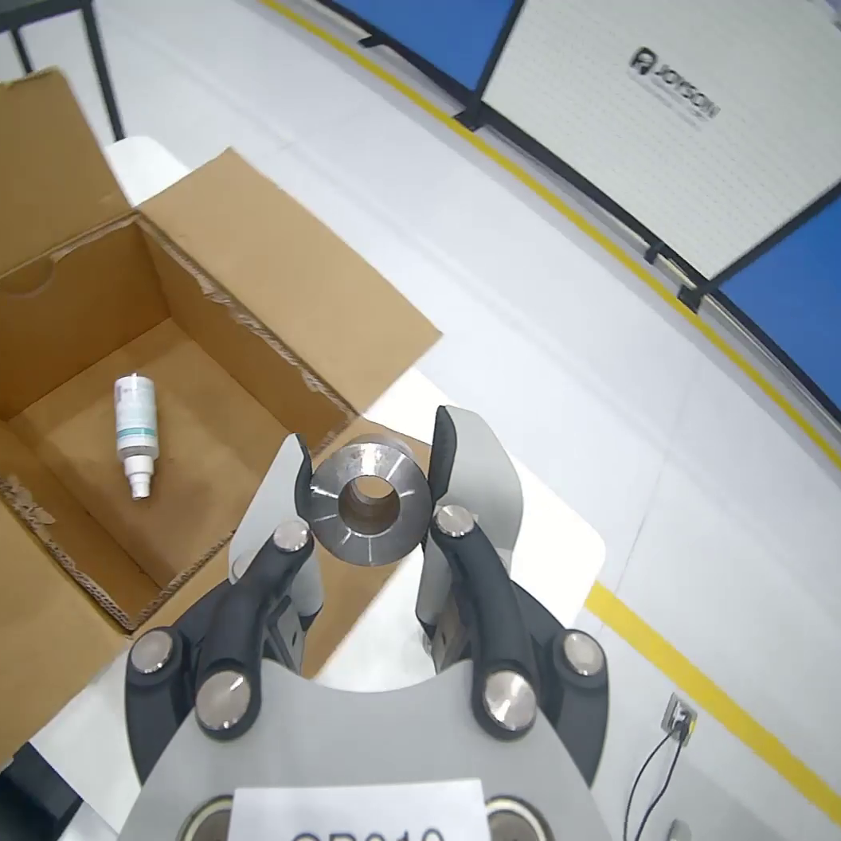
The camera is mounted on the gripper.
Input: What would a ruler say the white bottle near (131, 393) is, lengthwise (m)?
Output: Around 0.131 m, longest side.
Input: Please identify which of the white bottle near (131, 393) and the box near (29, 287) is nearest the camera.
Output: The box, it seems.
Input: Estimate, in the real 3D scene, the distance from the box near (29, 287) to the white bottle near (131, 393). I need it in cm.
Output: My estimate is 12.8 cm.
